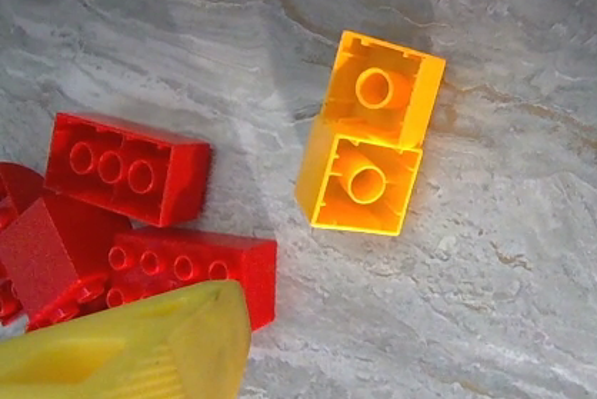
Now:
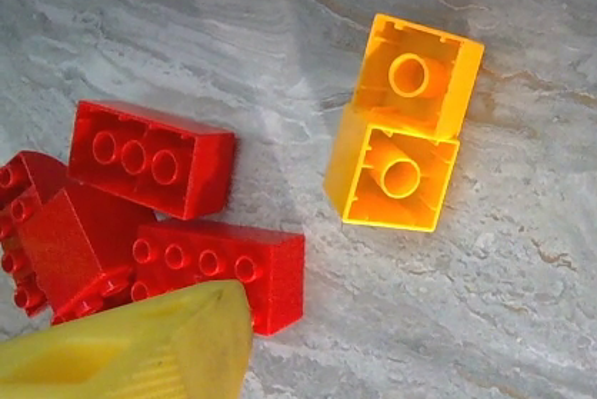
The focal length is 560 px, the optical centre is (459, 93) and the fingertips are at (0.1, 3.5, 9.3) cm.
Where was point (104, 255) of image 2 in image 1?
[80, 262]
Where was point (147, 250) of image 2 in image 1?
[123, 257]
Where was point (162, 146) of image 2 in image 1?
[138, 156]
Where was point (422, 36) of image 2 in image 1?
[386, 51]
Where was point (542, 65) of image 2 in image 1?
[499, 78]
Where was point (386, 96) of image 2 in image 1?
[353, 108]
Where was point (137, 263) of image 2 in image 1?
[113, 270]
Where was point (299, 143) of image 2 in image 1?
[271, 153]
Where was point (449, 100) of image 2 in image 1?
[412, 111]
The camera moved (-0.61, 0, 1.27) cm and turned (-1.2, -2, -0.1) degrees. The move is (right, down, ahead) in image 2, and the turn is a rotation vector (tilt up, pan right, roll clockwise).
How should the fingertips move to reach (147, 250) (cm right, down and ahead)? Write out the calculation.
Match in image 1: (123, 257)
Lens distortion: small
With the camera's turn undone = (123, 257) rotated by (1.2, 2, 0.1) degrees = (151, 241)
Disparity in y = 241 - 250 = -9 px, too small to triangulate
Estimated depth: about 20.9 cm
Right of the camera: about -11.8 cm
Down from the camera: about 5.9 cm
Offset = (right, down, depth) - fingertips = (-11.8, 5.9, 20.9) - (0.1, 3.5, 9.3) = (-11.9, 2.4, 11.6) cm
Would the fingertips close on that exact spot? no
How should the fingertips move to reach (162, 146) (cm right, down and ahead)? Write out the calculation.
Match in image 1: (138, 156)
Lens distortion: small
With the camera's turn undone = (138, 156) rotated by (1.2, 2, 0.1) degrees = (164, 143)
Disparity in y = 143 - 146 = -3 px, too small to triangulate
Estimated depth: about 20.8 cm
Right of the camera = (x - centre x) * depth / focal length = (162 - 459) * 20.8 / 560 = -11.0 cm
Down from the camera = (y - centre y) * depth / focal length = (146 - 93) * 20.8 / 560 = 2.0 cm
Offset = (right, down, depth) - fingertips = (-11.0, 2.0, 20.8) - (0.1, 3.5, 9.3) = (-11.1, -1.5, 11.5) cm
Would the fingertips close on that exact spot? no
